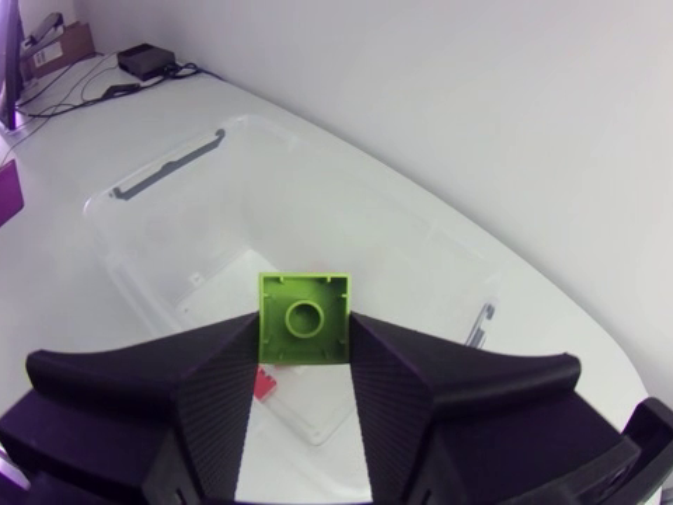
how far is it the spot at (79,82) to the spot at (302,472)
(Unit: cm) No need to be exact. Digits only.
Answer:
121
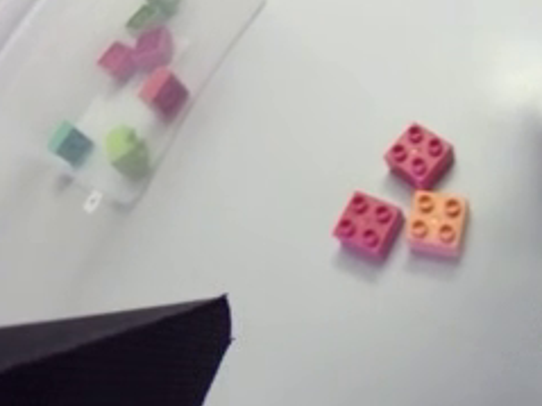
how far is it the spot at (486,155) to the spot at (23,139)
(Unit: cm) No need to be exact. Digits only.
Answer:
29
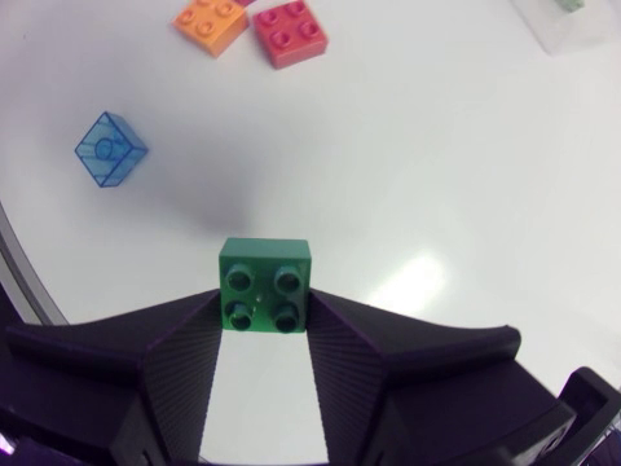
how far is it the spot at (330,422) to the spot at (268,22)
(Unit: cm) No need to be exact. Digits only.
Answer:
17
